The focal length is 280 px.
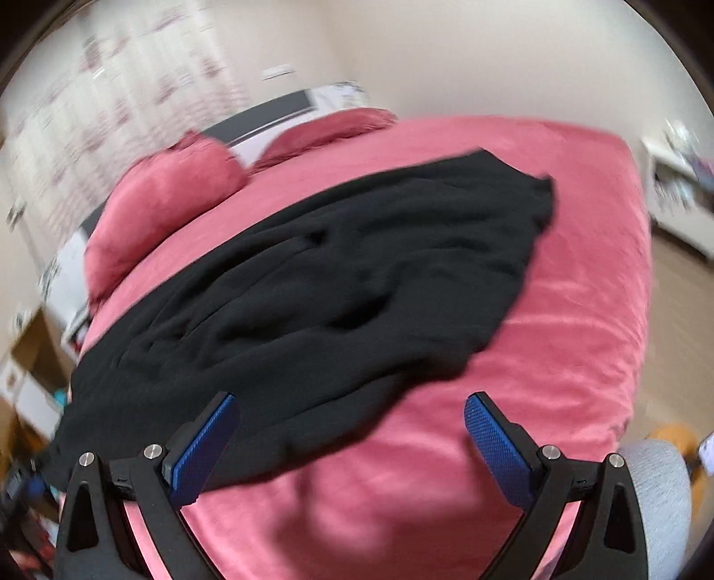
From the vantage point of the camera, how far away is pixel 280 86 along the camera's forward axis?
5.065 feet

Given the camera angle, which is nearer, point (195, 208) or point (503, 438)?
point (503, 438)

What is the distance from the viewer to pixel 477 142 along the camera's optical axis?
503mm

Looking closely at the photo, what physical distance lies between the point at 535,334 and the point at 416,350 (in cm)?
10.4

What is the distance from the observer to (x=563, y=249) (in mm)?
223

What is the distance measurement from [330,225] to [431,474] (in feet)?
0.934

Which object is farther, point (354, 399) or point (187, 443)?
point (354, 399)

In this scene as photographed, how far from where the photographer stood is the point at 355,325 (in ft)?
0.754

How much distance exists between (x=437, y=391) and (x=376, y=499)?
84 mm

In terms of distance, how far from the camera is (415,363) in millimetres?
172

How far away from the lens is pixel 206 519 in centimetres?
14.3

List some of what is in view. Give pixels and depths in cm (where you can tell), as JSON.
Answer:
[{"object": "plain wall", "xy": [491, 58]}, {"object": "pink bed cover", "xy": [558, 357], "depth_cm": 15.9}]

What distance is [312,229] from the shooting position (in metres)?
0.322

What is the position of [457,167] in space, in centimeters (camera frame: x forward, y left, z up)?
(38.1, -17.2, 23.3)

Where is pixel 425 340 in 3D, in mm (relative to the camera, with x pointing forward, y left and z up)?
(180, -50, -21)

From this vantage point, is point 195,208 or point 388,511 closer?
point 388,511

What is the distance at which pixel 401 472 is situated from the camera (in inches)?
5.79

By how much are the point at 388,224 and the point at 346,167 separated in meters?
0.415
